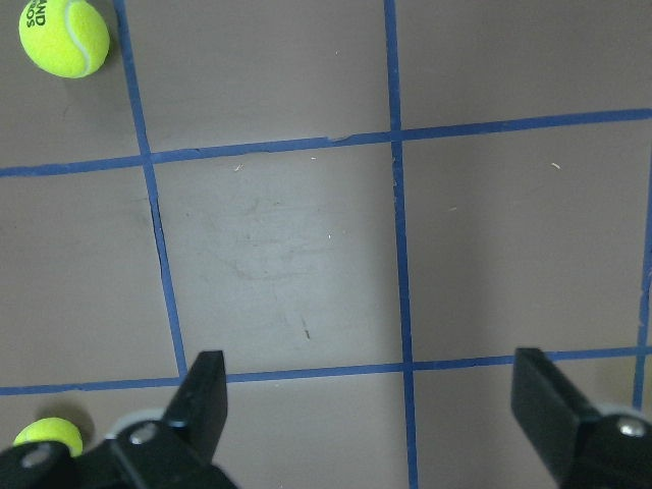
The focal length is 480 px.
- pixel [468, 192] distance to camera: 45 centimetres
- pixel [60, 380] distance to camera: 52 centimetres
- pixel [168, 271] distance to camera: 48 centimetres
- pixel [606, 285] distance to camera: 47 centimetres
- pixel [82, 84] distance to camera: 44 centimetres
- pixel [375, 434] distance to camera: 52 centimetres
